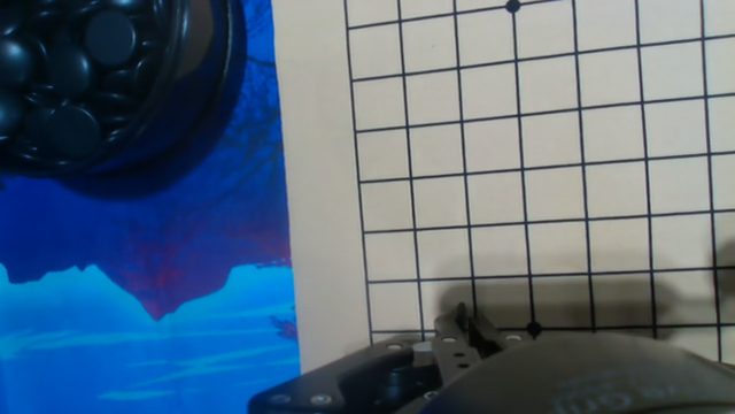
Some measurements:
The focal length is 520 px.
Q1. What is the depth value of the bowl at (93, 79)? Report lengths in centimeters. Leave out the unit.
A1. 20.5

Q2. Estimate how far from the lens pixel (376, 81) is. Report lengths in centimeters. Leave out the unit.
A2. 22.9

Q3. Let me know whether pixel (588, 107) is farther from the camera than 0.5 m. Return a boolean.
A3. false

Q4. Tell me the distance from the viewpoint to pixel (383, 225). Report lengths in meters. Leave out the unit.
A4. 0.232

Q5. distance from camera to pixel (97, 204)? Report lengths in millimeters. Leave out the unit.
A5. 260

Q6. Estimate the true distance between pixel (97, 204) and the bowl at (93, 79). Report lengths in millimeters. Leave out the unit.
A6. 78

